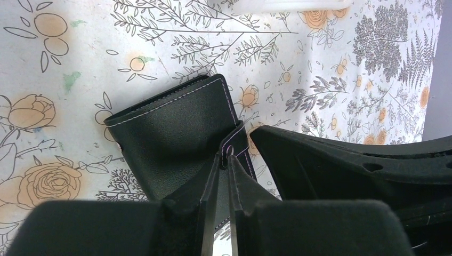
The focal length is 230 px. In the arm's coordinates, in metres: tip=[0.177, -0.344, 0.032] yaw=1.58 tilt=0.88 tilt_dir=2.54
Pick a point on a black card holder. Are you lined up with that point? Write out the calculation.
Black card holder: pixel (183, 126)
Where the gripper would land if lowered straight down: (220, 157)
Error right in the picture ≈ -0.023 m
Error up in the picture ≈ 0.022 m
Picture right, in the arm's axes = (cos(yaw), sin(yaw)) = (cos(1.58), sin(1.58)) = (-0.009, 1.000)
Picture up, in the arm's axes = (-sin(yaw), cos(yaw)) = (-1.000, -0.009)
Move = error right * picture right + error up * picture up = -0.023 * (-0.009, 1.000) + 0.022 * (-1.000, -0.009) = (-0.022, -0.023) m
New position = tip + move = (0.177, -0.344) + (-0.022, -0.023) = (0.155, -0.367) m
Distance to move = sqrt((-0.022)^2 + (-0.023)^2) = 0.032 m
Lined up (within 0.02 m)? 0.032 >= 0.02, so no
